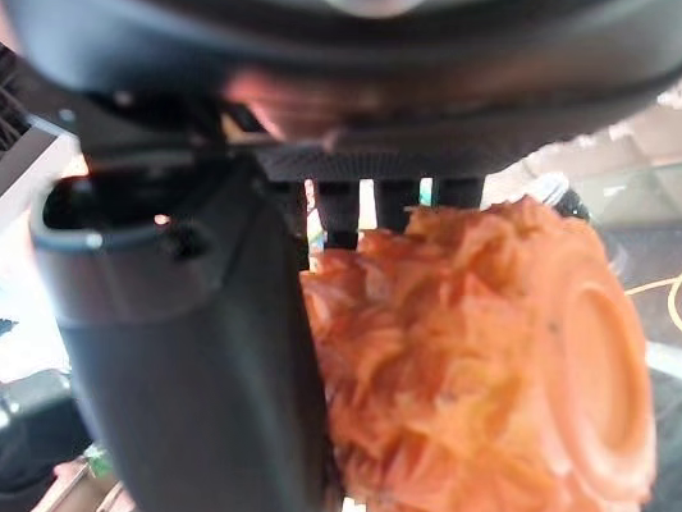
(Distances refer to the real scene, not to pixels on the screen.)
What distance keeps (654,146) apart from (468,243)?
0.684 m

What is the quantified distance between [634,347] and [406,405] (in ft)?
0.161

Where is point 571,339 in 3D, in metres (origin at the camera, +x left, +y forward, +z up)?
(-0.042, 0.069, -0.015)

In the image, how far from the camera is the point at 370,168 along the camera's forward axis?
71mm

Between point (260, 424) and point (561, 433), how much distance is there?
5.1 cm

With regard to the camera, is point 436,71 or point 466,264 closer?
point 436,71

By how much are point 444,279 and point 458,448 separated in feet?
0.100

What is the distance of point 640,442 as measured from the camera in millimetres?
69

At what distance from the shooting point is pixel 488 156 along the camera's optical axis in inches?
2.64

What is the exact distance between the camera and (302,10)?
0.147 ft

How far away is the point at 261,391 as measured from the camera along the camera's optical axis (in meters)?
0.059

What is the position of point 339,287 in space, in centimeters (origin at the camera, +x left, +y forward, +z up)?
(0.0, 8.4, -0.7)

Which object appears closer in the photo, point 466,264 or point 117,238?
point 117,238

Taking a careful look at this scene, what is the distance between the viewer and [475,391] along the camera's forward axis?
0.214 ft

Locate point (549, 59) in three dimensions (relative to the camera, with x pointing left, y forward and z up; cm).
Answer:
(-2.5, 4.8, 2.3)

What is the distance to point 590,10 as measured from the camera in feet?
0.142

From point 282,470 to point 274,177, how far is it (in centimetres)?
5.0

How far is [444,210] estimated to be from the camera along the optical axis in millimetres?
86

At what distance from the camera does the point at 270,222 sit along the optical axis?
0.060 m

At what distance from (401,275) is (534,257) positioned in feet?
0.083
